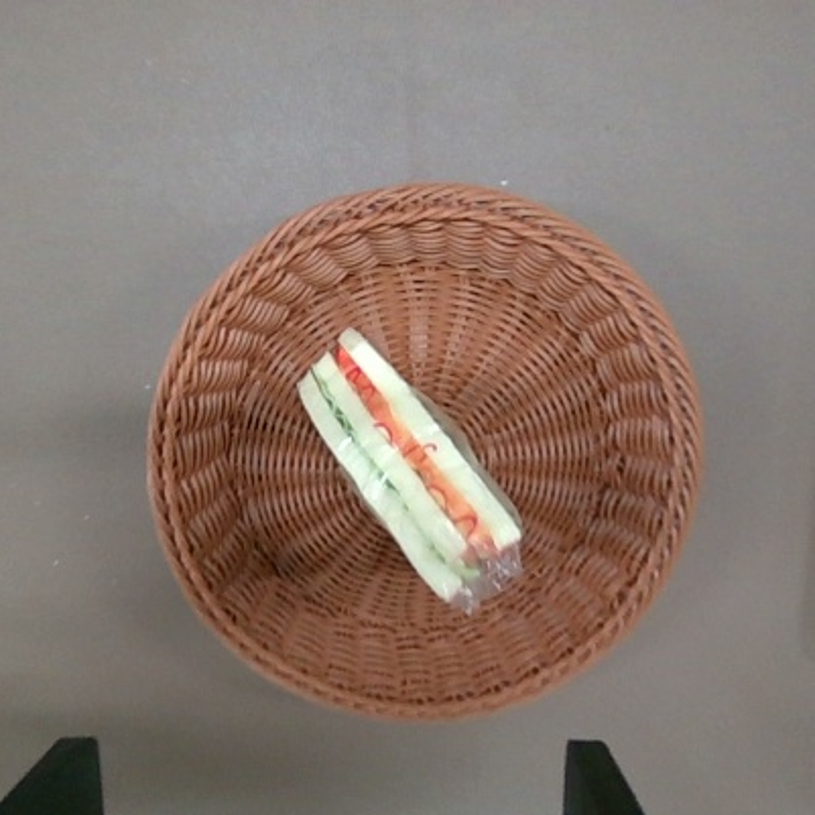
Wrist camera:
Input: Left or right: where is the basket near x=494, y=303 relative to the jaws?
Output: right
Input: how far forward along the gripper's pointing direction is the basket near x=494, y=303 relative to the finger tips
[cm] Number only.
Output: 29.2
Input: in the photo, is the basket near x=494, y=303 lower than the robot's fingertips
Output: no
